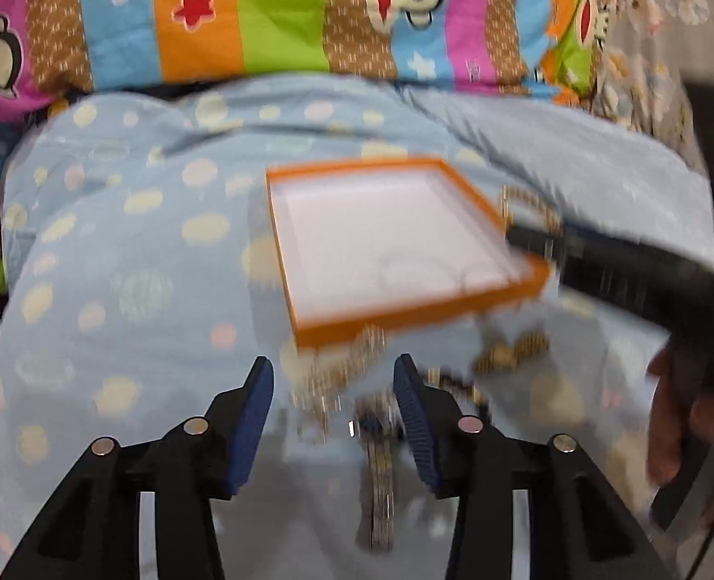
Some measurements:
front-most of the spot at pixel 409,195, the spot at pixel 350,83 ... the spot at pixel 409,195
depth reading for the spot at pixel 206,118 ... 43 cm
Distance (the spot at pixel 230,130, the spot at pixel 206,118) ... 8 cm
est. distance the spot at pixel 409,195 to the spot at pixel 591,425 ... 29 cm
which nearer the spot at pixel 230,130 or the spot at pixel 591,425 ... the spot at pixel 591,425
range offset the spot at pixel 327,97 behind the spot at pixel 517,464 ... 39 cm
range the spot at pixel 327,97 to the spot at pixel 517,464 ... 52 cm
